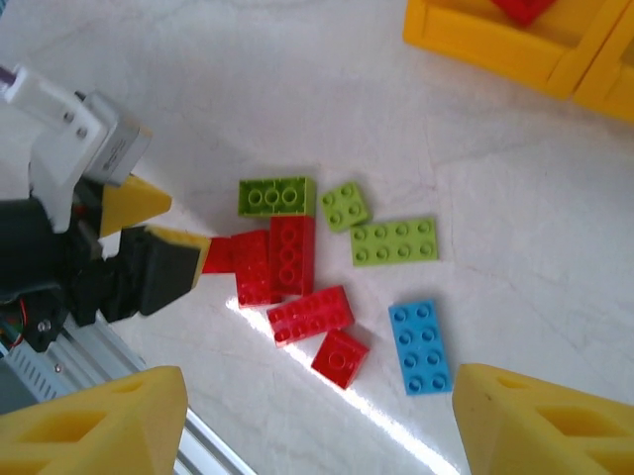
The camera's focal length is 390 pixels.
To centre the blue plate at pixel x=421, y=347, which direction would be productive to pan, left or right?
right
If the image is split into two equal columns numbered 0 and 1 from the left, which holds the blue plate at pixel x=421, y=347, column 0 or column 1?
column 1
